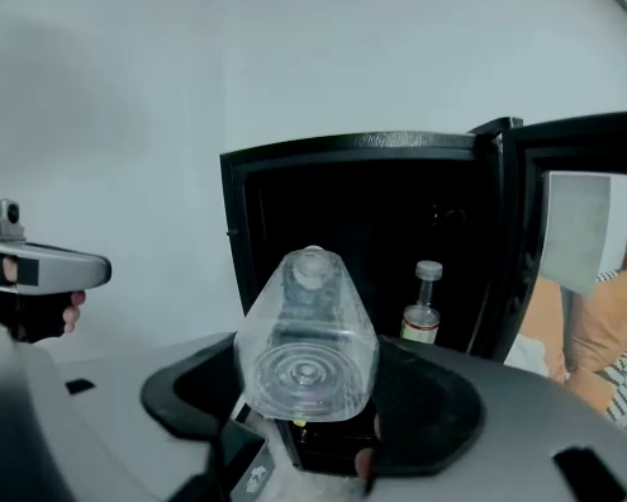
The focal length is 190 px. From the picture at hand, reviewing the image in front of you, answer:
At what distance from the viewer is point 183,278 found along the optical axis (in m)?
0.523

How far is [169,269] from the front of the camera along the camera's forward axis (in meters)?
0.474

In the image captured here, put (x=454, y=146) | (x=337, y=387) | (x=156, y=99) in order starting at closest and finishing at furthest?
(x=337, y=387)
(x=454, y=146)
(x=156, y=99)

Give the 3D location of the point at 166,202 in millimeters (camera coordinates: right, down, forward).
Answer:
(-423, -138, 458)

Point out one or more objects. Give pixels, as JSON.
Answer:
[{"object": "fridge", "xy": [361, 218]}]

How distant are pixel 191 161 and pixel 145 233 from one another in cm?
28.7

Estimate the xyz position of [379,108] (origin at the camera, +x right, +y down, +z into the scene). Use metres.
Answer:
(0.189, -0.403, 0.450)

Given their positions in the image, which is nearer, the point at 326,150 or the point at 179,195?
the point at 326,150

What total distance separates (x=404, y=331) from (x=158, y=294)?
60.0 cm

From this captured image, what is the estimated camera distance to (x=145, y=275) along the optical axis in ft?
1.310

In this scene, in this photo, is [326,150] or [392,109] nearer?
[326,150]

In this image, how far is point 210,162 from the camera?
52.5 centimetres

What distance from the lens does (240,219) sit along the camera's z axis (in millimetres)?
246

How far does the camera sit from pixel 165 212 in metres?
0.456

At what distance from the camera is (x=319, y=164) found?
21.2 centimetres

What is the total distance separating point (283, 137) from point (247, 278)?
18.09 inches

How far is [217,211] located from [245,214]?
1.298 ft

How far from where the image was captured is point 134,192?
1.178ft
